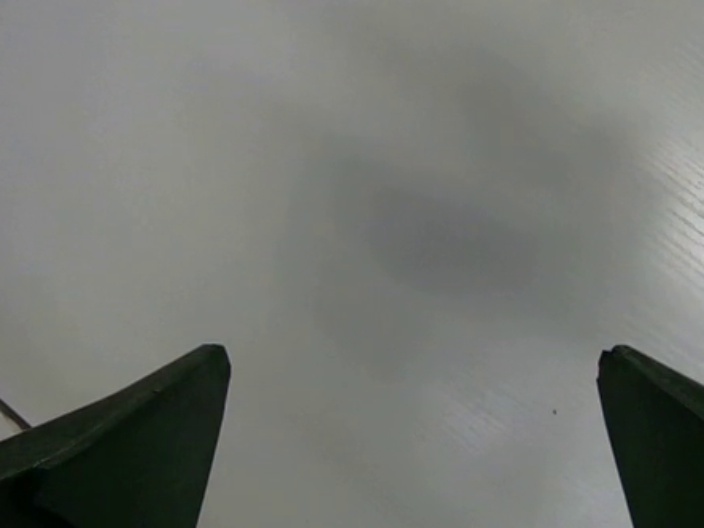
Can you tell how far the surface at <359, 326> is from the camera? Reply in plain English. About 0.328 m from the camera.
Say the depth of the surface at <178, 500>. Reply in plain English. 0.122 m or so.
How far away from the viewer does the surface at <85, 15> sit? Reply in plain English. Its depth is about 0.364 m.
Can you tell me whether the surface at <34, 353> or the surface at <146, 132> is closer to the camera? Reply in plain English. The surface at <146, 132>, I think.
